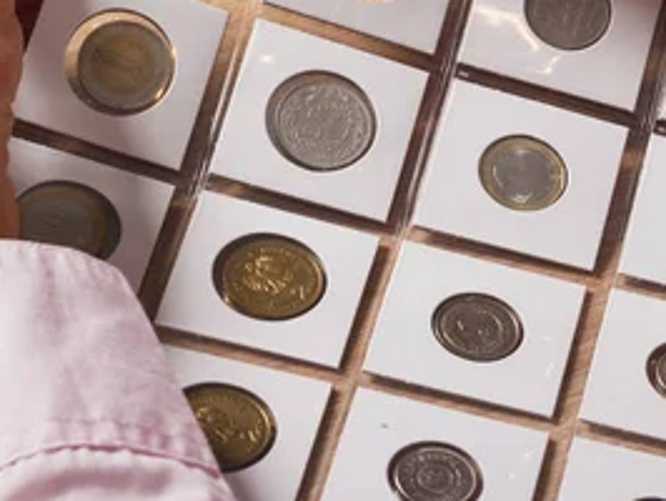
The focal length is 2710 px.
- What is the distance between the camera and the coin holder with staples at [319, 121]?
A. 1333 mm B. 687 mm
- B.
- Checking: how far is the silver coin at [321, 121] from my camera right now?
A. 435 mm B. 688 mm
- B.
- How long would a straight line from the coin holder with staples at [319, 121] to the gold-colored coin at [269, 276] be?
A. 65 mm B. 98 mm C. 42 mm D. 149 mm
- C.
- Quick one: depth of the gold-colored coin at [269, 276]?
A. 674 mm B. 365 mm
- A.
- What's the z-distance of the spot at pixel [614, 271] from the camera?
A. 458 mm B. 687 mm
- B.
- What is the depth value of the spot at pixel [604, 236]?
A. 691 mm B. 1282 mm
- A.
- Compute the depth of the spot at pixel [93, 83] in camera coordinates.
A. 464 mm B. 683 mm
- B.
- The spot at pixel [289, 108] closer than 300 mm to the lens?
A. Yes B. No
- B.
